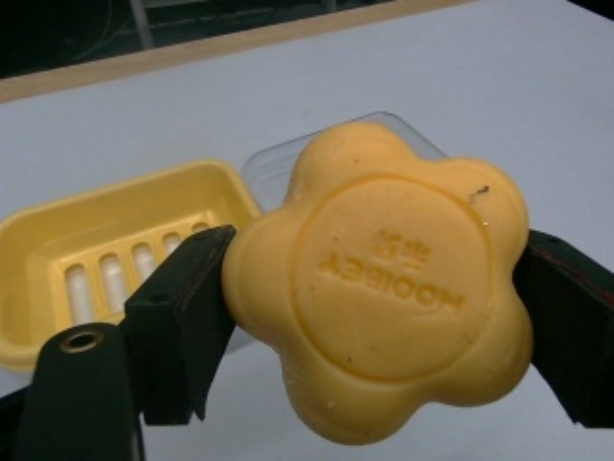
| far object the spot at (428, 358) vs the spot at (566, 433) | spot at (566, 433) |
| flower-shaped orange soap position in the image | (382, 289) |
